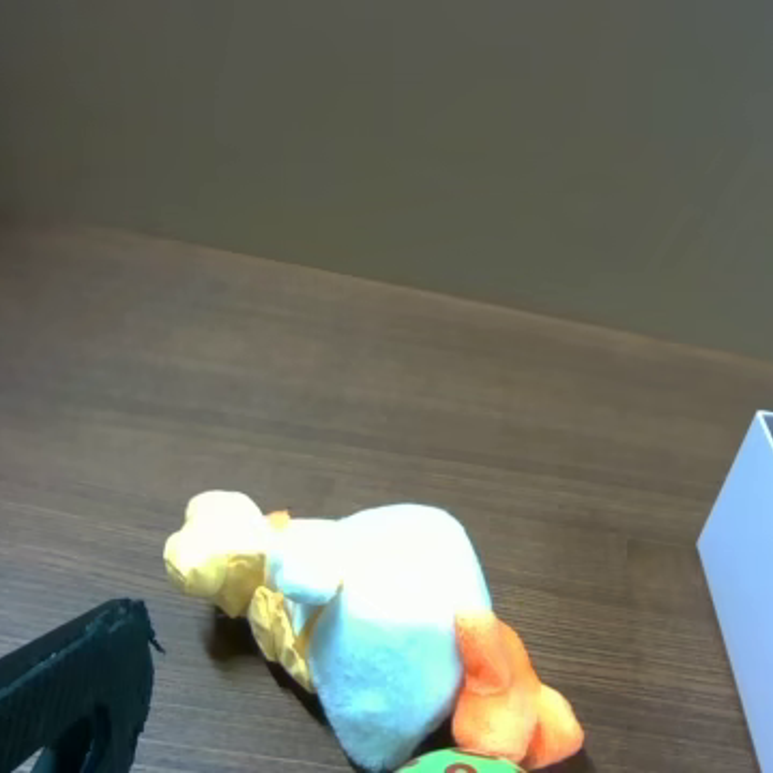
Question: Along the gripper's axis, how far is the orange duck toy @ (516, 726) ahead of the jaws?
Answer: 9.4 centimetres.

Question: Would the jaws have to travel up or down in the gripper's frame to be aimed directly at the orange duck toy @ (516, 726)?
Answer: Down.

